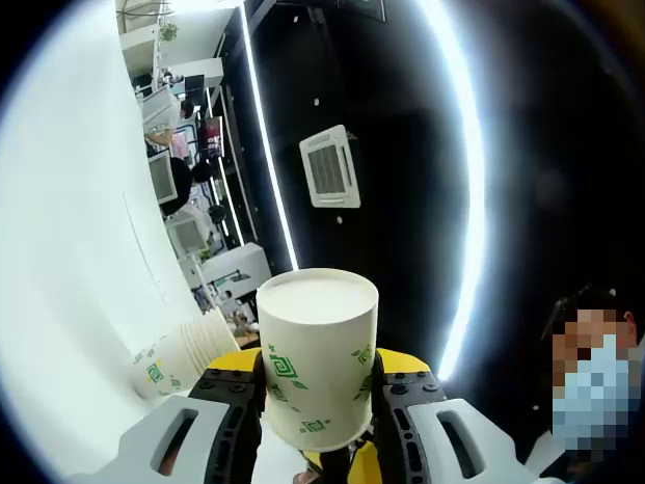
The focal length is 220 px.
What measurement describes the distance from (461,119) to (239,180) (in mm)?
5543

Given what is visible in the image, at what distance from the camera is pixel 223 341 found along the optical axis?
169 millimetres

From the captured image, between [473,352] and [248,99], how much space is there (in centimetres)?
603.6

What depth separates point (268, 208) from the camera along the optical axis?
4.889 m

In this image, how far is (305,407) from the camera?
77mm

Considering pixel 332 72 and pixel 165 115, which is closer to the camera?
pixel 165 115

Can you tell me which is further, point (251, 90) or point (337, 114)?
point (251, 90)

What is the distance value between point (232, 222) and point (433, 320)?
6.012 metres

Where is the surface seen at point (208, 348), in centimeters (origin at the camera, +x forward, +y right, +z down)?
(16.1, -10.2, 9.3)

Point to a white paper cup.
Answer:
[317,355]

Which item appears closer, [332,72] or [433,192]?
[433,192]

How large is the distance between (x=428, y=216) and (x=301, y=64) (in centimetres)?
272.7

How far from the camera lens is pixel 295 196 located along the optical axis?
369.2 centimetres

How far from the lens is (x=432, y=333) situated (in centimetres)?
224.3

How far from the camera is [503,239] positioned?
1336 mm

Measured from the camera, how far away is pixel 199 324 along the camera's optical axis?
0.576ft

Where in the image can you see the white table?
(77, 303)

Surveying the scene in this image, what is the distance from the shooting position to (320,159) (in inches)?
104.97

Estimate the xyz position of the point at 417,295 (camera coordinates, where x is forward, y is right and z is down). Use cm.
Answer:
(229.3, 107.5, 59.9)
